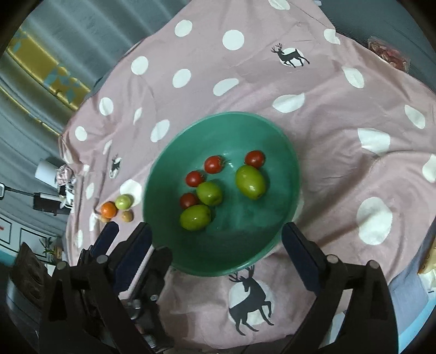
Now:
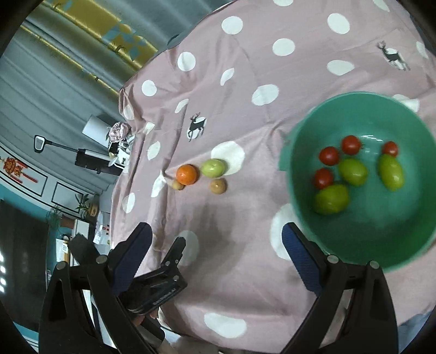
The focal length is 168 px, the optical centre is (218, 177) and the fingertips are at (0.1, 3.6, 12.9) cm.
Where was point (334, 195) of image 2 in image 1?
[190, 215]
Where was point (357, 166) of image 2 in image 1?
[208, 187]
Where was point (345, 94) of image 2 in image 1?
[199, 121]
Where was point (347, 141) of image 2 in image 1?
[208, 162]
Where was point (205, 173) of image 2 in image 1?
[118, 207]
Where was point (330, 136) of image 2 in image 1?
[197, 160]
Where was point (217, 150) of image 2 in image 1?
[123, 187]
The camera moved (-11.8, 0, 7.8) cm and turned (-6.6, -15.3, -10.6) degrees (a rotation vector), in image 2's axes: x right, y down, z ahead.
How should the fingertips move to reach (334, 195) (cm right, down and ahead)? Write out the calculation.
Same point in image 1: (190, 215)
Lens distortion: too large to triangulate
Depth ≈ 15.8 cm
Right of the camera ≈ 13.3 cm
Down from the camera ≈ 2.0 cm
Offset = (right, down, depth) - fingertips = (13.3, 2.0, 15.8) - (0.1, 3.6, 12.9) = (13.2, -1.6, 2.9) cm
Between the fingers? no
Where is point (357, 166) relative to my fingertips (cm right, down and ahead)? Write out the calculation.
Same point in image 1: (208, 187)
Lens distortion: too large to triangulate
Depth ≈ 15.2 cm
Right of the camera ≈ 17.0 cm
Down from the camera ≈ -1.4 cm
Offset = (right, down, depth) - fingertips = (17.0, -1.4, 15.2) - (0.1, 3.6, 12.9) = (16.9, -5.0, 2.3) cm
Between the fingers? no
